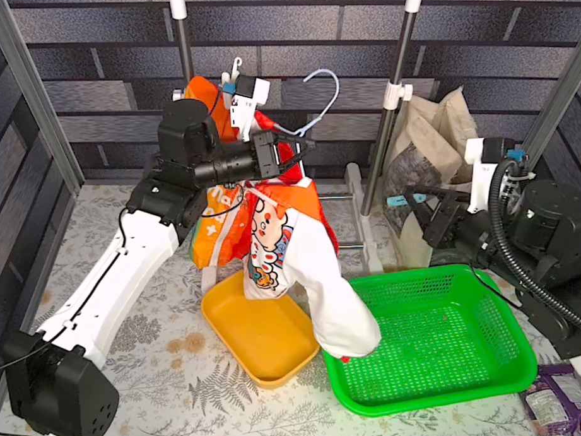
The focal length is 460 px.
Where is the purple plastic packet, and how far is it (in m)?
(551, 406), 0.818 m
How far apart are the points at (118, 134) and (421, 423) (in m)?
0.94
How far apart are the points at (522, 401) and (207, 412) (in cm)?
59.0
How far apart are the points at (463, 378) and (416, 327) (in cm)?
13.0
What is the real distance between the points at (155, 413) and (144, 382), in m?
0.07
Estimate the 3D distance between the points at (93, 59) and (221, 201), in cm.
49.1
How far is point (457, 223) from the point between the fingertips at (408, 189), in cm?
10.4
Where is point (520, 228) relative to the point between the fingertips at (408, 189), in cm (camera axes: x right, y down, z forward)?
6.7, 5.2, -16.6
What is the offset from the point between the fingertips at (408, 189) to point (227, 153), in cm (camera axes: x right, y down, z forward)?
-25.2, -4.8, -1.8
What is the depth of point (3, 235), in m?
0.94
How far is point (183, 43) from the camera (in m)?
0.74
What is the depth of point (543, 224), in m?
0.45
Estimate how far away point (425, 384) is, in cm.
88.7
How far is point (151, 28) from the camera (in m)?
0.95
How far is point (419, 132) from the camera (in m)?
0.98
